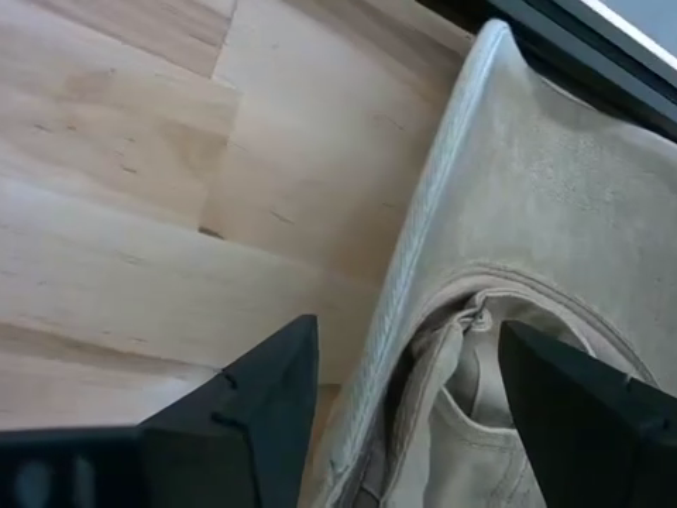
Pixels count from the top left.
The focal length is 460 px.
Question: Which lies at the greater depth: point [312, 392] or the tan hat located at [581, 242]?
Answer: The tan hat located at [581, 242].

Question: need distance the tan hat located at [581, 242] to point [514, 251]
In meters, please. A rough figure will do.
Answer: 0.03 meters.

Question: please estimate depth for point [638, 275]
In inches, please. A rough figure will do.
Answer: 6 inches.

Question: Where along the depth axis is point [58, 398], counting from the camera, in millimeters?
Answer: 132 millimeters.

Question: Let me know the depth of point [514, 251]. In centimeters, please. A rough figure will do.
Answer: 16 centimeters.

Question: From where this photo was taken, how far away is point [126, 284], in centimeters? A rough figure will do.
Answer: 13 centimeters.

